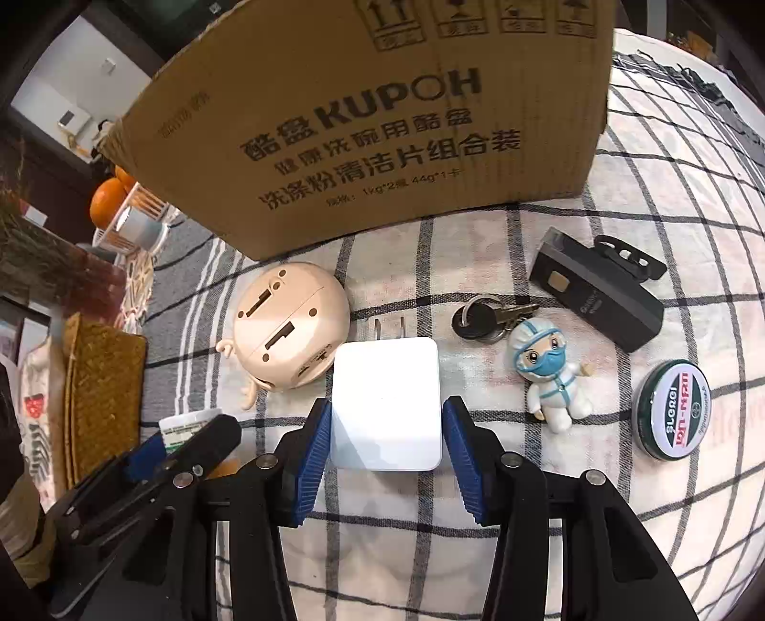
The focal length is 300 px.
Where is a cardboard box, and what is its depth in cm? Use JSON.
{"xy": [301, 123], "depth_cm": 9.3}
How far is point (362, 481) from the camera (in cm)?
14.0
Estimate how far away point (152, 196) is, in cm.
29.9
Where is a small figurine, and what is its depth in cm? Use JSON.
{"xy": [556, 400], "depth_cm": 10.7}
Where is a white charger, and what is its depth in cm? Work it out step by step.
Position in the image: (386, 387)
Edges: (386, 339), (386, 470)
Apparent size = 470 - 339 = 131 px
Real size ≈ 5.2 cm
Distance = focal length · real size / apparent size = 300 · 5.2 / 131 = 11.9 cm
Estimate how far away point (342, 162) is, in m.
0.117
